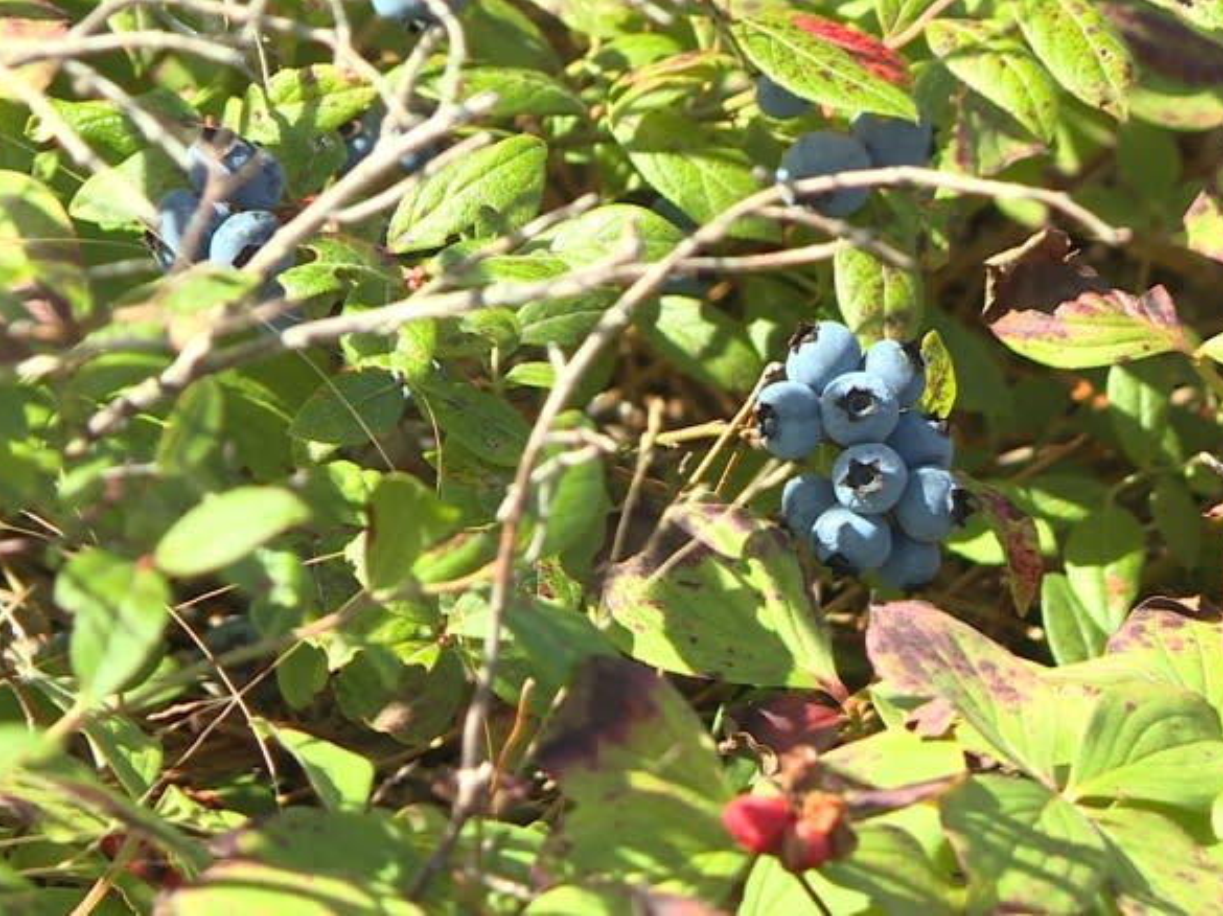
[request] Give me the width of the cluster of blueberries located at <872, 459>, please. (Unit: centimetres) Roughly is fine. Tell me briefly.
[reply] The breadth of the cluster of blueberries located at <872, 459> is about 2 centimetres.
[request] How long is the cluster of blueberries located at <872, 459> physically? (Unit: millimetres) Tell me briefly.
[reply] The physical length of the cluster of blueberries located at <872, 459> comes to roughly 28 millimetres.
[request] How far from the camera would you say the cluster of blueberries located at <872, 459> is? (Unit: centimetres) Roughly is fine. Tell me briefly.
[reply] The camera sees the cluster of blueberries located at <872, 459> at a depth of 30 centimetres.
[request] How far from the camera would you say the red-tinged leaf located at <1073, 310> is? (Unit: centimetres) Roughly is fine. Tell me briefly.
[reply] The red-tinged leaf located at <1073, 310> is at a depth of 33 centimetres.
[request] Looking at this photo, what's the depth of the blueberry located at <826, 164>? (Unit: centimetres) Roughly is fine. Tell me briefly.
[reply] Along the camera's viewing axis, the blueberry located at <826, 164> is 32 centimetres out.
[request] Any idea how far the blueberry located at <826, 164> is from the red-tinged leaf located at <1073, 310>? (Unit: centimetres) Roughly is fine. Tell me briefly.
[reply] The blueberry located at <826, 164> and the red-tinged leaf located at <1073, 310> are 3 centimetres apart.
